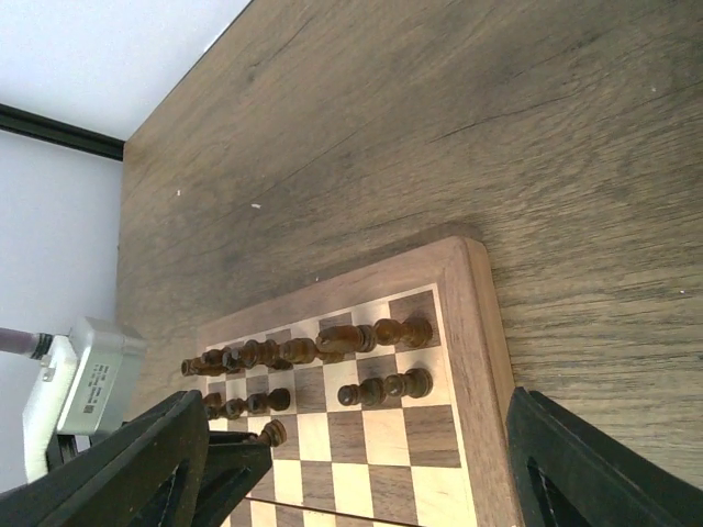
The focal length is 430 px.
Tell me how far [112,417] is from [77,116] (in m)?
0.683

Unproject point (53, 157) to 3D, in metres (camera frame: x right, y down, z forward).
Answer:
(-0.491, -0.175, 0.702)

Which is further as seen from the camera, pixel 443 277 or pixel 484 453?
pixel 443 277

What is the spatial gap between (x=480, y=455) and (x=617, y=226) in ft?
0.404

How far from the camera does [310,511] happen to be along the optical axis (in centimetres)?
27.4

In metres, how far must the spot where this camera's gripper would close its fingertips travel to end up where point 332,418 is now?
0.187

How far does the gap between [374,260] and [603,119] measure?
155mm

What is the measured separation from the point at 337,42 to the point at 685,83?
9.96 inches

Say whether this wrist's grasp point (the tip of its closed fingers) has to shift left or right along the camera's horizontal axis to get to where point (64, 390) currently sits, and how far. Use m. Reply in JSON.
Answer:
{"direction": "left", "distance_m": 0.112}

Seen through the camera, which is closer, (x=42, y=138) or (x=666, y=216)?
(x=666, y=216)

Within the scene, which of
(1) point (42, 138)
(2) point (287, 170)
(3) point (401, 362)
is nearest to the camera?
(3) point (401, 362)

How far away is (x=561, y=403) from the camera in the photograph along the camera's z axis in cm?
20.2

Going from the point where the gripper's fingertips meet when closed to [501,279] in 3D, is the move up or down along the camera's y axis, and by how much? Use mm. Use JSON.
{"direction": "up", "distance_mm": 26}

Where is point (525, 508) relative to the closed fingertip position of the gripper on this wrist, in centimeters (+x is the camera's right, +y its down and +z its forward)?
(3.4, 1.5, -1.0)

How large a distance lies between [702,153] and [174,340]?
19.48 inches

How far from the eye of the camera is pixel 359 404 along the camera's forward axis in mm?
256

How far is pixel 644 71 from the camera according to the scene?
0.194 m

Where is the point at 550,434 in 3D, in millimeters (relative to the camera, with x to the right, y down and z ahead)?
(35, 30, 74)

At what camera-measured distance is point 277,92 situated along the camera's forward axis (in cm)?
40.7

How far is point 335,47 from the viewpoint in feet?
1.158

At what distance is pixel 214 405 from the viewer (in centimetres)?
35.6

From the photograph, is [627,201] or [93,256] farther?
[93,256]

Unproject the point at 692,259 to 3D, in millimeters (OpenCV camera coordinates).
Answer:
(140, -2, 173)

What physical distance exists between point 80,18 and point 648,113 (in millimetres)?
596

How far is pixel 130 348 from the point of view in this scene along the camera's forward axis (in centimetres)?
17.7

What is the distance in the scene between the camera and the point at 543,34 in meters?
0.230

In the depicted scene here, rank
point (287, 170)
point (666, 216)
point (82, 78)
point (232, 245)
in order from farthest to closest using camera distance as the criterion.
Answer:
point (82, 78)
point (232, 245)
point (287, 170)
point (666, 216)
